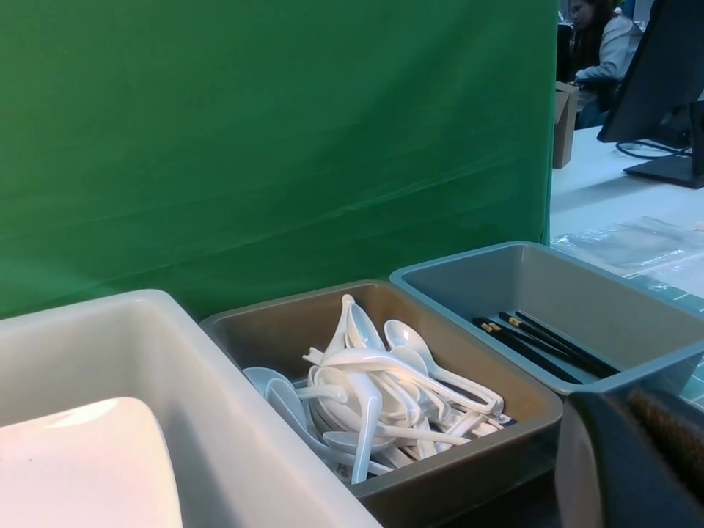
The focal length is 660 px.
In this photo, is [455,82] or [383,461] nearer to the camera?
[383,461]

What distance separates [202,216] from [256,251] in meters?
0.072

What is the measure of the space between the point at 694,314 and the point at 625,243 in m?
0.474

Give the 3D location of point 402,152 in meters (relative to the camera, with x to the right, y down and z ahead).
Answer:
(0.058, -0.126, 0.750)

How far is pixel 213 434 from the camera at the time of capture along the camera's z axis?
489 millimetres

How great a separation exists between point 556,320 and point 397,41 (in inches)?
15.42

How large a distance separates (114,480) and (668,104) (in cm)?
132.1

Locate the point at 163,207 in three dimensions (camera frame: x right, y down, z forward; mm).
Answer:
(-172, -52, 611)

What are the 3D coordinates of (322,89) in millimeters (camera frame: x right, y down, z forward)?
(-30, -174, 664)

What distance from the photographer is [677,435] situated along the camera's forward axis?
98 mm

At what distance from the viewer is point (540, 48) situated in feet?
2.692

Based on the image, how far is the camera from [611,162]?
1.637 m

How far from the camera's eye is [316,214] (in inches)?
27.95

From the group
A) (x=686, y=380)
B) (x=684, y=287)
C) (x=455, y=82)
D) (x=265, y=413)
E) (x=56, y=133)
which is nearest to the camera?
(x=265, y=413)

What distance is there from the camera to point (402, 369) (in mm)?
592

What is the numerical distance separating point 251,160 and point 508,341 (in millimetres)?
372

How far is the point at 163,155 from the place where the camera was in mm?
594

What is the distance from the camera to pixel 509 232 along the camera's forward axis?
0.904 m

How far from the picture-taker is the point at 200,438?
51.7cm

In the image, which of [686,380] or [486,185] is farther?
[486,185]

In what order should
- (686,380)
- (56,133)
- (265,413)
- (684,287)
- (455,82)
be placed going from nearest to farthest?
(265,413), (56,133), (686,380), (455,82), (684,287)

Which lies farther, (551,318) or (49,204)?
(551,318)

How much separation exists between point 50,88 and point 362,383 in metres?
0.347
